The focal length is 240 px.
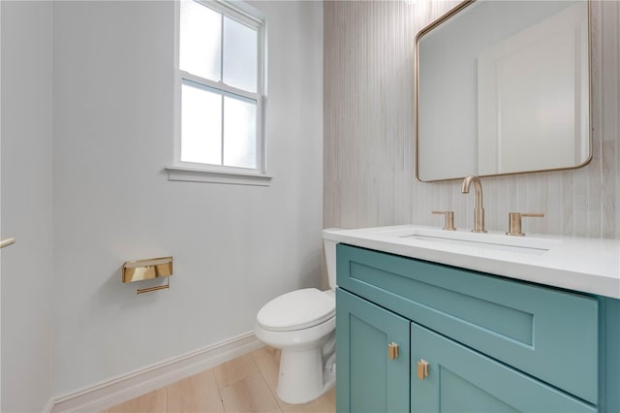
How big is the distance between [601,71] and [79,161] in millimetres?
1996

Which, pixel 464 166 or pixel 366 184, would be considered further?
pixel 366 184

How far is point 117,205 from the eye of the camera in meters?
1.17

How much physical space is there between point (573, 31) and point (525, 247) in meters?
0.74

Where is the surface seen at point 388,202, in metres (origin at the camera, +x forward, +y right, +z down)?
(1.44, 0.47, -0.03)

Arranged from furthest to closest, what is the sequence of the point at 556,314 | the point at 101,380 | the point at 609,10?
the point at 101,380 > the point at 609,10 > the point at 556,314

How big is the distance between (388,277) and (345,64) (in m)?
1.59

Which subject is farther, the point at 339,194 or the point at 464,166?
the point at 339,194

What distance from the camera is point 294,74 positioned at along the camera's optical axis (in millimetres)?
1807

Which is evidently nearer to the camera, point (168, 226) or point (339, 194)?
point (168, 226)

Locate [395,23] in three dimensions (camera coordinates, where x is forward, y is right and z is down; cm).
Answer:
(138, 49, -104)

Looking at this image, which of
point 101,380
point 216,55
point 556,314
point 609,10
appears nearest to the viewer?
point 556,314

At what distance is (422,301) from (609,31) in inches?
39.9

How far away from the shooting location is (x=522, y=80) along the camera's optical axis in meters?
0.91

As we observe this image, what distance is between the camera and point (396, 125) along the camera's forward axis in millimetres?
1390

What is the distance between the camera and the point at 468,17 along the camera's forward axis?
108 centimetres

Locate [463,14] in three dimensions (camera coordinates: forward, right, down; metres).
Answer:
(1.09, 0.70, -0.87)

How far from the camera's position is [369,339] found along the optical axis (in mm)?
811

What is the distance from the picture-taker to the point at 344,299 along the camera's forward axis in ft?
2.97

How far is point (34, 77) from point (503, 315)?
1.66m

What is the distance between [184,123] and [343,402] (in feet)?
5.15

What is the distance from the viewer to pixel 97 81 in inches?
44.2

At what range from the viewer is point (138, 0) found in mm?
1212
